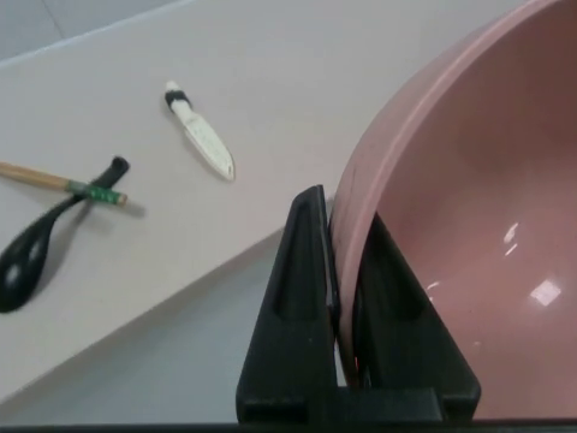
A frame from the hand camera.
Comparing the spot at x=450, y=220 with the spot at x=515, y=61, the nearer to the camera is the spot at x=515, y=61.
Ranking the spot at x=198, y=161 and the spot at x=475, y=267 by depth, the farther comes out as the spot at x=198, y=161.
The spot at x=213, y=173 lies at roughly thirty-seven centimetres from the camera.
